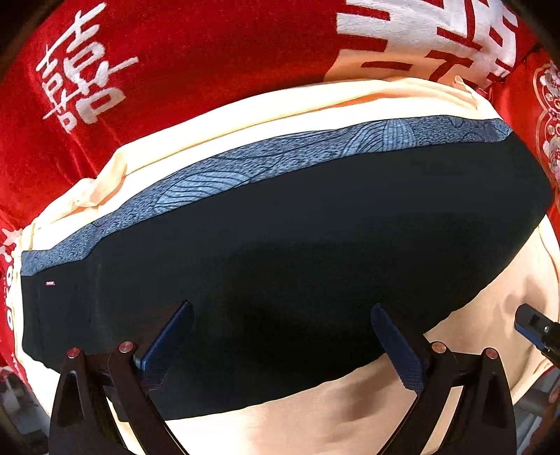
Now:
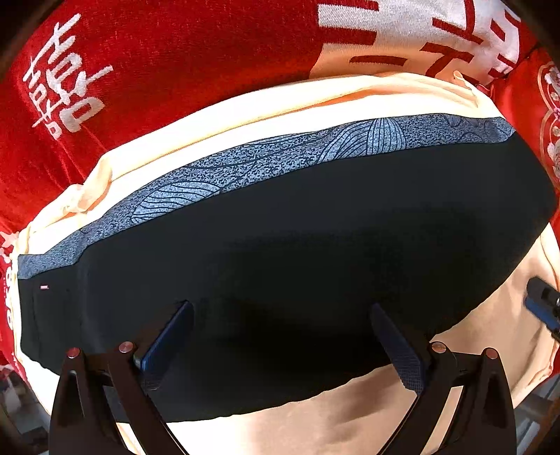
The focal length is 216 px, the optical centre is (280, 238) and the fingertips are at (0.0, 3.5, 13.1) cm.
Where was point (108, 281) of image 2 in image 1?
[124, 276]
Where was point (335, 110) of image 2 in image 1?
[352, 110]
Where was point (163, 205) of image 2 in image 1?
[190, 194]
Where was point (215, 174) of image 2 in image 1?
[244, 165]
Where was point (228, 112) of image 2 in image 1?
[254, 109]
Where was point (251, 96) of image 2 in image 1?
[272, 95]
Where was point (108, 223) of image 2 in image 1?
[127, 213]
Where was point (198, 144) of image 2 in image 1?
[223, 137]
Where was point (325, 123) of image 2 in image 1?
[343, 122]
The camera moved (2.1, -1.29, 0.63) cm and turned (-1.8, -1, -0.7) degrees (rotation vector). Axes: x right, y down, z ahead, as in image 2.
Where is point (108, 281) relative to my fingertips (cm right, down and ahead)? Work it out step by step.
Same point in image 1: (124, 276)
Lens distortion: too large to triangulate
Depth ≈ 14.1 cm
Right of the camera ≈ -15.0 cm
Down from the camera ≈ 3.8 cm
Offset = (right, down, depth) - fingertips = (-15.0, 3.8, 14.1) - (0.0, 3.5, 13.1) = (-15.0, 0.3, 1.0) cm
Would closing now pinch that exact spot? no
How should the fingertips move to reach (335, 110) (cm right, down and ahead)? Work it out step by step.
Same point in image 1: (352, 110)
Lens distortion: too large to triangulate
Depth ≈ 13.8 cm
Right of the camera ≈ 4.1 cm
Down from the camera ≈ -9.6 cm
Offset = (right, down, depth) - fingertips = (4.1, -9.6, 13.8) - (0.0, 3.5, 13.1) = (4.1, -13.1, 0.7) cm
Would closing now pinch that exact spot? no
